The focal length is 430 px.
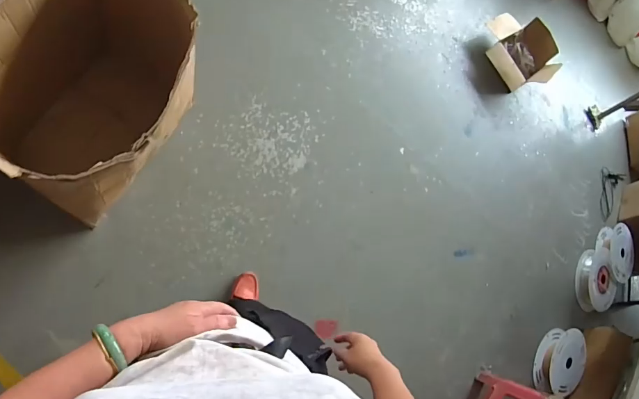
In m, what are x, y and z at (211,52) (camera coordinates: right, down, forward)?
(-0.387, -0.558, 1.520)

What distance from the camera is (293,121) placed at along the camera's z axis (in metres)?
1.547

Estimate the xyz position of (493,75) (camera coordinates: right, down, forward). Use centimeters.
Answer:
(87.2, -55.8, 188.3)

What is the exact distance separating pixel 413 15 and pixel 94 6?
1392 millimetres

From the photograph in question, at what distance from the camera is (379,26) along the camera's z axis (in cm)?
178.0

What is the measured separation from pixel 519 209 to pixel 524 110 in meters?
0.507

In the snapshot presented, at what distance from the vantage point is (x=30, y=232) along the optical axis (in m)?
1.162

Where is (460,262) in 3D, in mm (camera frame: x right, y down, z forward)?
(570, 240, 1614)

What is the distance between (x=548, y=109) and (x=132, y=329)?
2167 millimetres

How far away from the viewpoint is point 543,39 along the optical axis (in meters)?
1.894

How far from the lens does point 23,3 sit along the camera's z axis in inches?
32.44

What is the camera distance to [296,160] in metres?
1.513

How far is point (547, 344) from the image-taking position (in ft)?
5.357

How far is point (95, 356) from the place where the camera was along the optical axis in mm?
381

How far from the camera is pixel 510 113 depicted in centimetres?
187.5
